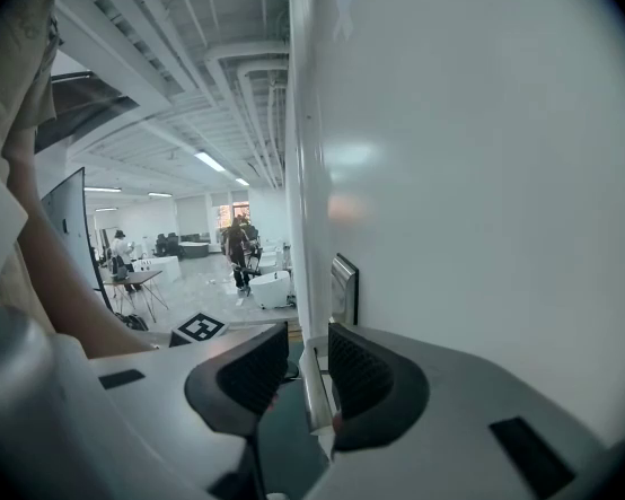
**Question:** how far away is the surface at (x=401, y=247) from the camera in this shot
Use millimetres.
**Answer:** 107 mm

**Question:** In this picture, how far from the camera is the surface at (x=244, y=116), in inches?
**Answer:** 55.3 in

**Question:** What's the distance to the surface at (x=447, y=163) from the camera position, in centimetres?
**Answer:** 6.1 cm

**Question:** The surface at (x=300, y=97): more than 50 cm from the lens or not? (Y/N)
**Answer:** N

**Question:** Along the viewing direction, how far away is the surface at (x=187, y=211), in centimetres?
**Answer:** 371.8 cm

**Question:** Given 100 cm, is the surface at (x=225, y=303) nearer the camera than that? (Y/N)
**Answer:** N

